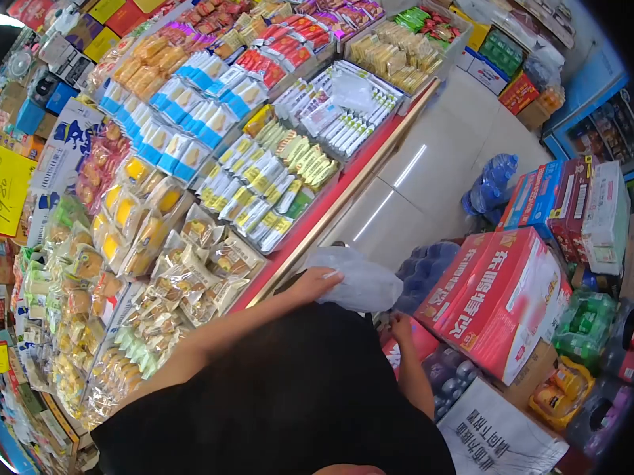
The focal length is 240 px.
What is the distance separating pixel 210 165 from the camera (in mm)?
553

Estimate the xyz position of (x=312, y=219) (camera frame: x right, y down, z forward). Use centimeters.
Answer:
(-1.2, -5.3, 70.7)

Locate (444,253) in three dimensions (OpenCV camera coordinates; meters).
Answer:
(0.560, 0.066, 0.956)

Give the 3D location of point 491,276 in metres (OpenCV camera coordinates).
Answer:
(0.515, 0.108, 0.571)

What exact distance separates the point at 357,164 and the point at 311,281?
415mm

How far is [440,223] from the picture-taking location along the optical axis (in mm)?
1428

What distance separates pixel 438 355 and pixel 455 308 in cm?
17.6

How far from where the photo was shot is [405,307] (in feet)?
3.130

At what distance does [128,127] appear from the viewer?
454 mm

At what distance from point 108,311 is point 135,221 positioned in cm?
41.0

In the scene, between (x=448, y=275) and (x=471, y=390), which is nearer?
(x=471, y=390)

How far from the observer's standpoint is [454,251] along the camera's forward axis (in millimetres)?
896

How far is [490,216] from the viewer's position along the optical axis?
132.4 cm

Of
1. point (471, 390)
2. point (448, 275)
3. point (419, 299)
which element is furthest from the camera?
point (419, 299)

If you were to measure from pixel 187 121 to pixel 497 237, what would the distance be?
973 millimetres

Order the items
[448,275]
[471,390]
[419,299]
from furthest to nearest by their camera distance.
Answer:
[419,299] > [448,275] > [471,390]

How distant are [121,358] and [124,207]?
0.547 m

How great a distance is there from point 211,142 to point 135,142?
215 millimetres

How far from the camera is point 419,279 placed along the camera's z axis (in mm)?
1026

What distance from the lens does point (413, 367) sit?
44.4 cm

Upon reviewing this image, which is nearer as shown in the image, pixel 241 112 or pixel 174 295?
pixel 241 112

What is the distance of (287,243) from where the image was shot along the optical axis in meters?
0.689
